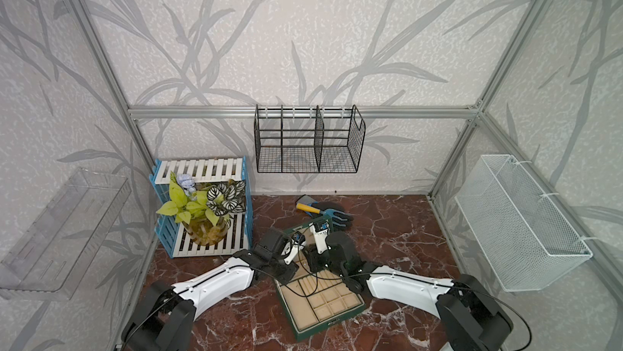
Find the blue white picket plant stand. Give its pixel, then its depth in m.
(173, 235), 1.058 m
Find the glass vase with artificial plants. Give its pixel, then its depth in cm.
(204, 211), 85.1 cm
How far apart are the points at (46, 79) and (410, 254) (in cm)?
118.2
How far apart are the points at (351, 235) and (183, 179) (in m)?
0.639
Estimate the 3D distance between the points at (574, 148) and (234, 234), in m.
0.998
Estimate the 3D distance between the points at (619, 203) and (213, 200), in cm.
94.6
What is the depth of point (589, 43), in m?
0.635
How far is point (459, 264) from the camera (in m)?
1.053
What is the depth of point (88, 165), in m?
0.805
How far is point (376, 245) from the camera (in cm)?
107.1
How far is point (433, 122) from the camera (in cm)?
102.3
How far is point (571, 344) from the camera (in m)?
0.678
